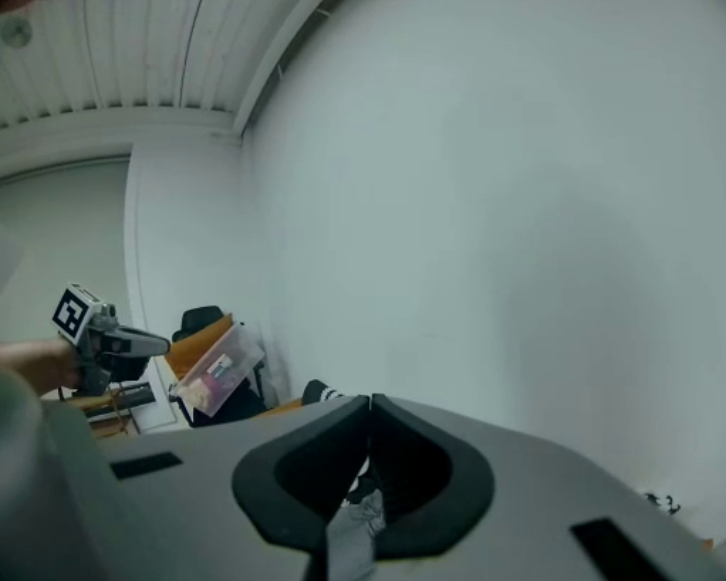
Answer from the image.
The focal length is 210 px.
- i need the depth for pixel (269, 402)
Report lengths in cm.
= 176.5
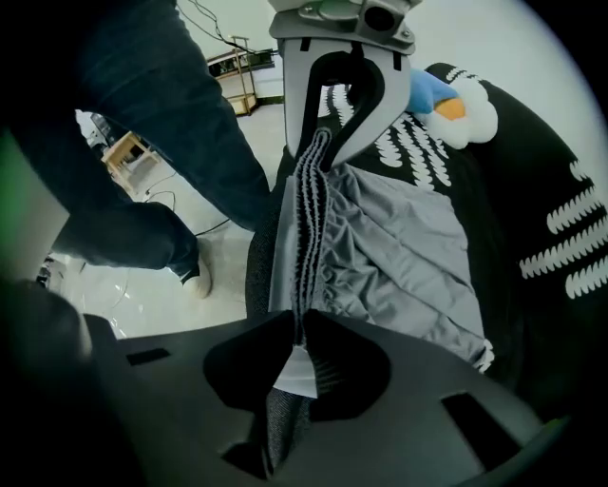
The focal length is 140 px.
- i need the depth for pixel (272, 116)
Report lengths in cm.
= 112.0
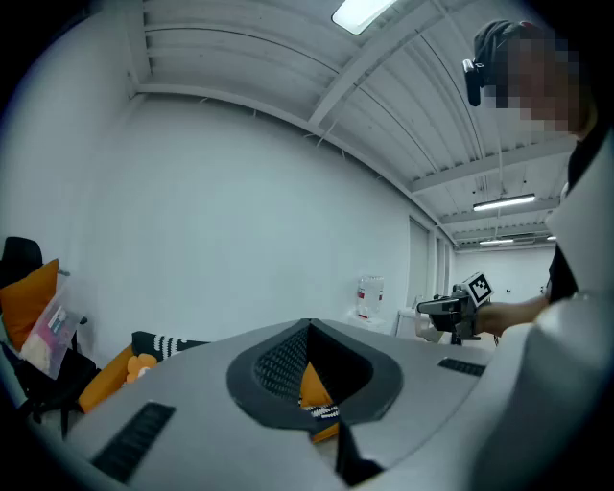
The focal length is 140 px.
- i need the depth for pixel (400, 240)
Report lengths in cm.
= 215.9
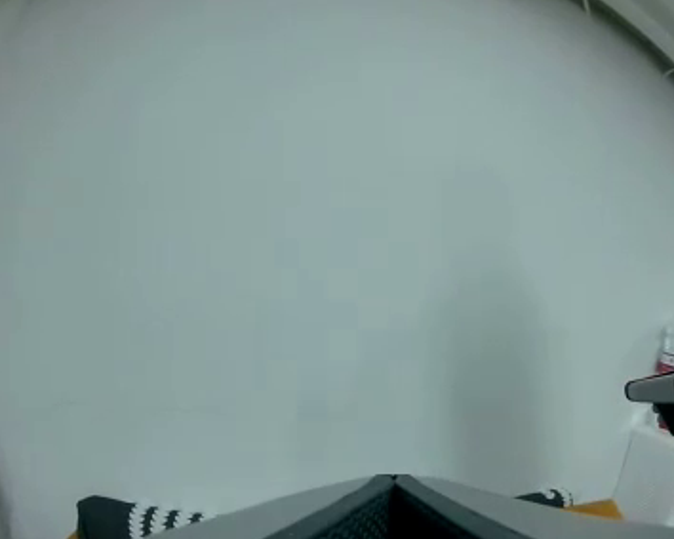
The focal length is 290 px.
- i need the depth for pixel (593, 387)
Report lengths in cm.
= 68.6
